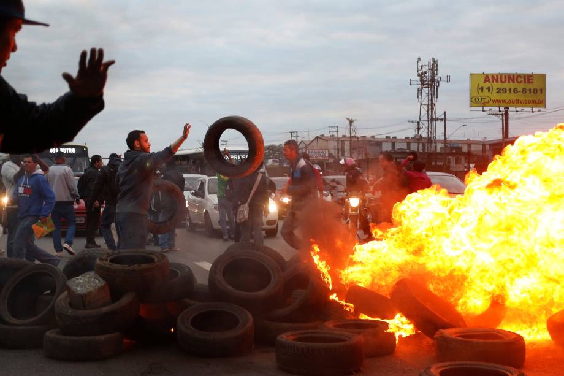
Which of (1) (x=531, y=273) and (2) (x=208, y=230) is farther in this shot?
(2) (x=208, y=230)

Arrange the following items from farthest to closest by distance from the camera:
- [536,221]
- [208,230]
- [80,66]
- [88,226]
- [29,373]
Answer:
1. [208,230]
2. [88,226]
3. [536,221]
4. [29,373]
5. [80,66]

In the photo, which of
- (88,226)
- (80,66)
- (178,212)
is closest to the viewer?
(80,66)

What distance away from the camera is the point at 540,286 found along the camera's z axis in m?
6.68

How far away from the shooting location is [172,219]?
10.5m

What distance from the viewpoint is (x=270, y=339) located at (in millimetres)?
6621

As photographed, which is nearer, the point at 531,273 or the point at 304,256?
the point at 531,273

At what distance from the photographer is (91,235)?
51.9 feet

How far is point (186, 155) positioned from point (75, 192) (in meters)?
27.5

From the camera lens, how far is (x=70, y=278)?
311 inches

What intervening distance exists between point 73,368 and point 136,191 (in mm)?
2906

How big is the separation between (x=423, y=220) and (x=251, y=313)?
245cm

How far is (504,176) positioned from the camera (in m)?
7.54

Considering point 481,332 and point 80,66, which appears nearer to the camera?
point 80,66

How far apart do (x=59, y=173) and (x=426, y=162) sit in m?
47.6

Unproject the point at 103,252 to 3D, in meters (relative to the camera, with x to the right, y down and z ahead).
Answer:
(-2.19, 0.79, 7.95)

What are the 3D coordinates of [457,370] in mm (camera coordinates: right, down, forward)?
(1383, 1443, 5105)

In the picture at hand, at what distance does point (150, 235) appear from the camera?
701 inches

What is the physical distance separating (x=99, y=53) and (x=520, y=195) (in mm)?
5737

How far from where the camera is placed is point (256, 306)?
685 cm

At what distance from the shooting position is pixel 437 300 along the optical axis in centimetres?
656

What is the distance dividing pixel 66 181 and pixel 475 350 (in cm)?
1136

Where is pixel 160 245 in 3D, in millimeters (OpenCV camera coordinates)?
(-2882, 1357, 15383)
